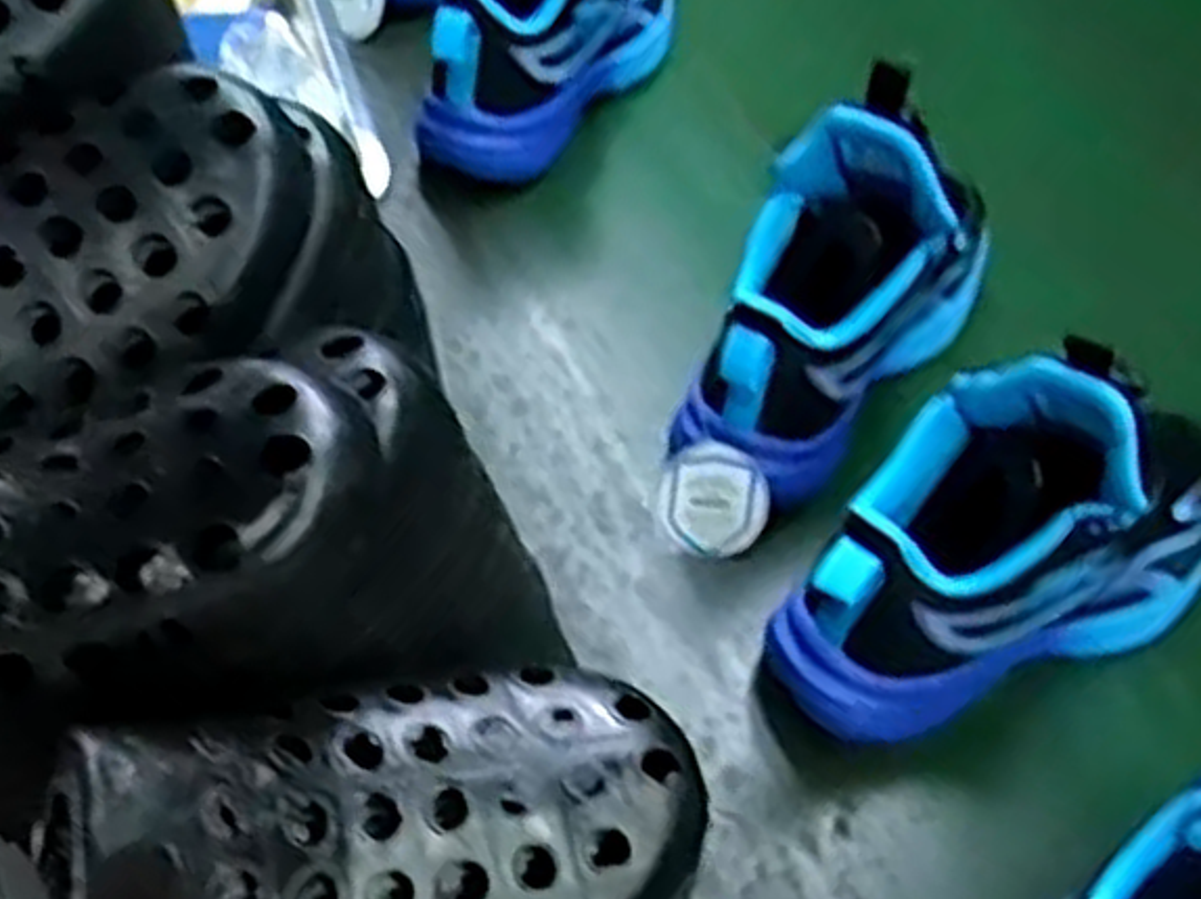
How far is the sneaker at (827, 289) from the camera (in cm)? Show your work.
Opposite edges: (920, 115), (768, 502)
Real size parallel to the image plane ≈ 18.7 cm
Apparent size = sqrt((920 - 768)^2 + (502 - 115)^2) = 416 px
Focal length ≈ 1410 px
Depth = focal length * real size / apparent size = 1410 * 18.7 / 416 = 63.4 cm
